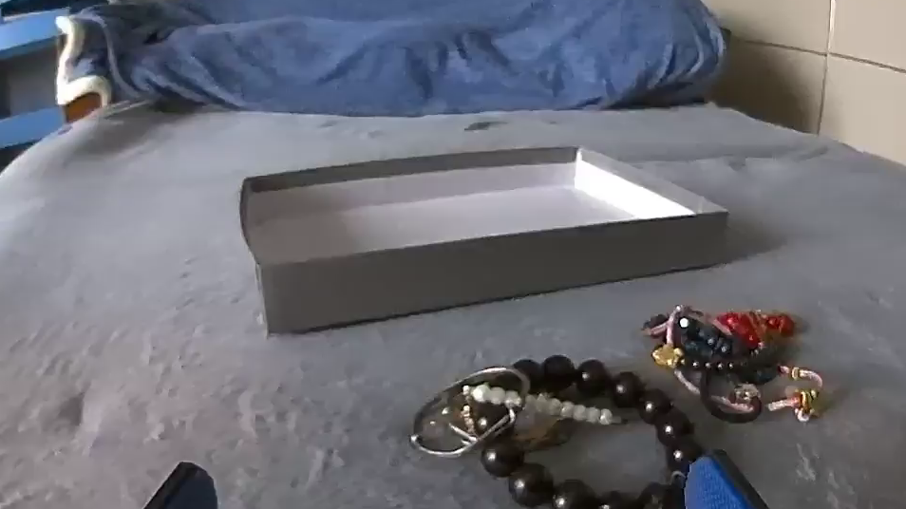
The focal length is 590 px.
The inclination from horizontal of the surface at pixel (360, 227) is 2 degrees.
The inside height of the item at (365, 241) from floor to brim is 33 mm.
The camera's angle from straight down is 68 degrees.
